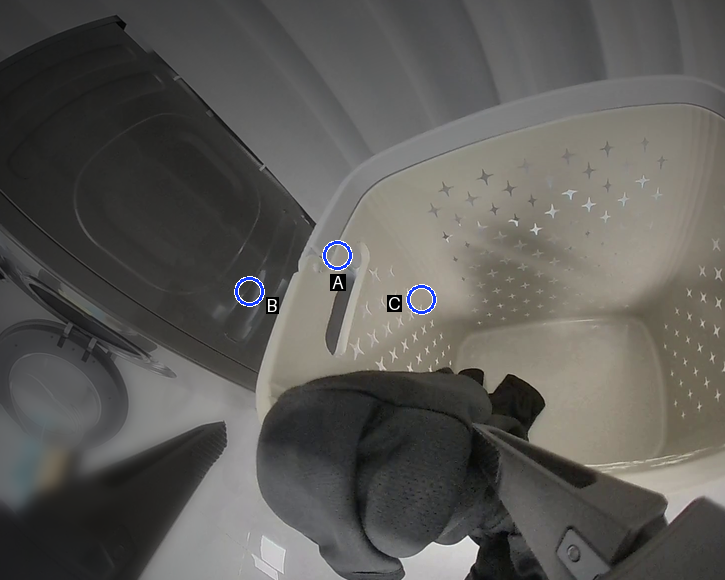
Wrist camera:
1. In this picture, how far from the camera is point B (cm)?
The depth is 40.9cm.
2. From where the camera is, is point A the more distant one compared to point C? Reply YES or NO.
NO.
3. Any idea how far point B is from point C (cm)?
It's about 27.8cm.
